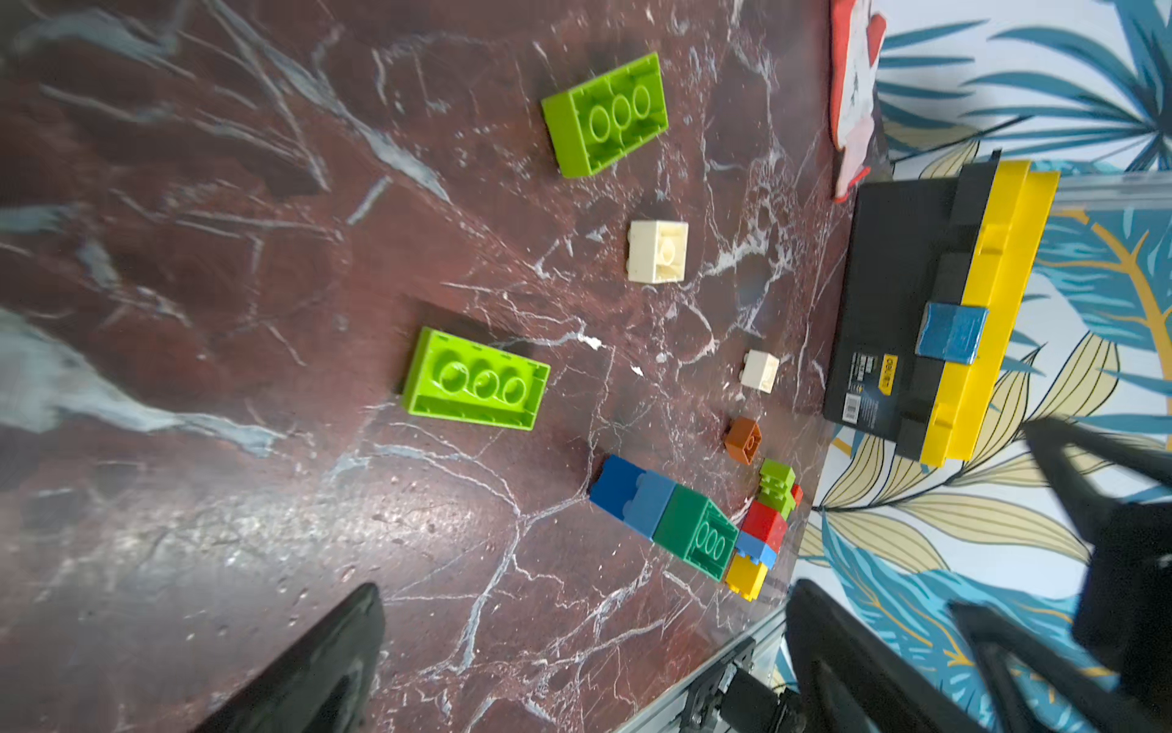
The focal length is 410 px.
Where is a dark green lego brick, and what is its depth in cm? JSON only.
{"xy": [693, 532], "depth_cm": 20.6}
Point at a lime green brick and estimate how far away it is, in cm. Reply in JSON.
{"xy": [470, 383], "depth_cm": 17.8}
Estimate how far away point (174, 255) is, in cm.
11.5
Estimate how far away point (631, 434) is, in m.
0.29
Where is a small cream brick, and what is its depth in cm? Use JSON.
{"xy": [657, 240], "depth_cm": 23.1}
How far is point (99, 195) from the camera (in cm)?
10.3
